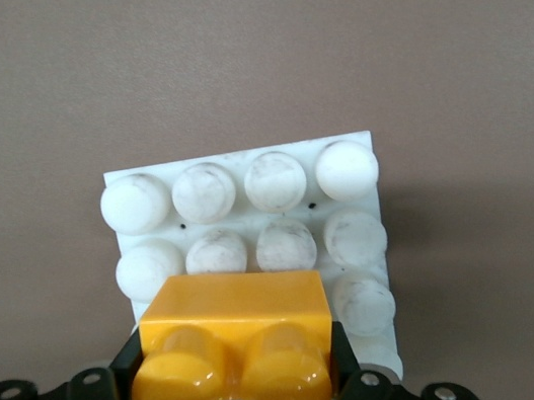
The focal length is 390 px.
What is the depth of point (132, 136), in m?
0.189
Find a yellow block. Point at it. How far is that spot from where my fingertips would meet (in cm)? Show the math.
Where the fingertips would meet: at (241, 339), depth ≈ 16.4 cm
Yellow block: at (244, 337), depth ≈ 12.2 cm
Forward = object depth − fingertip depth = 12.2 − 16.4 = -4.2 cm
Right of the fingertips ≈ 0.4 cm
Down from the fingertips ≈ -1.7 cm
Total distance = √(forward² + right² + down²) = √((-4.2)² + 0.4² + (-1.7)²) = 4.5 cm
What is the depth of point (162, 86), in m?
0.186
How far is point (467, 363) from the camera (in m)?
0.202
